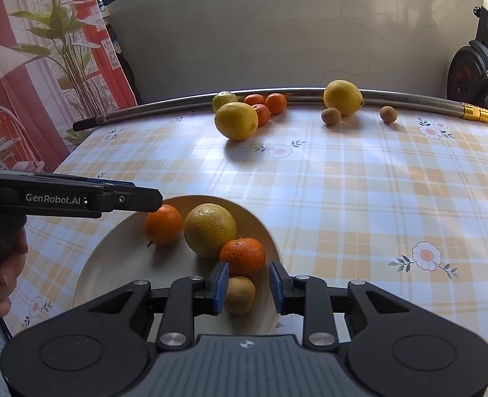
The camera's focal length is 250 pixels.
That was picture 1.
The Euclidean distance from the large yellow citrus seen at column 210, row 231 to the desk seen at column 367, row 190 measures 16.1 cm.
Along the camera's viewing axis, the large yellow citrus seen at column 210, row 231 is 19.3 cm out.
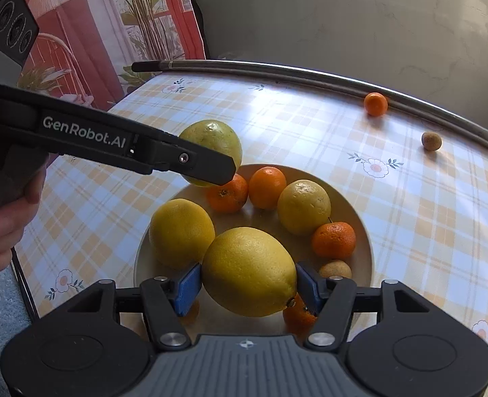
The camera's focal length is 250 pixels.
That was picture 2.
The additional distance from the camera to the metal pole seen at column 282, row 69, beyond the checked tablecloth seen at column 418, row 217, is 18.2 cm.
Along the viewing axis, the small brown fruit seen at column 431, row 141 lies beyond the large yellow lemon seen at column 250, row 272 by 13.3 cm.
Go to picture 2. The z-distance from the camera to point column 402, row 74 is 95.5 cm.
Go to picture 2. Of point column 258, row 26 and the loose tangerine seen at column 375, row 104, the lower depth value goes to the loose tangerine seen at column 375, row 104.
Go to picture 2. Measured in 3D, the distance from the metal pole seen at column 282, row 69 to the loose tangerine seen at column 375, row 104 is 17.2 cm.
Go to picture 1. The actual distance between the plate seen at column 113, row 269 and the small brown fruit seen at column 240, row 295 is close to 14.4 cm.
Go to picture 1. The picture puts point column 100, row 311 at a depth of 6.6 cm.
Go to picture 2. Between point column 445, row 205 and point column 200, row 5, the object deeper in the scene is point column 200, row 5.
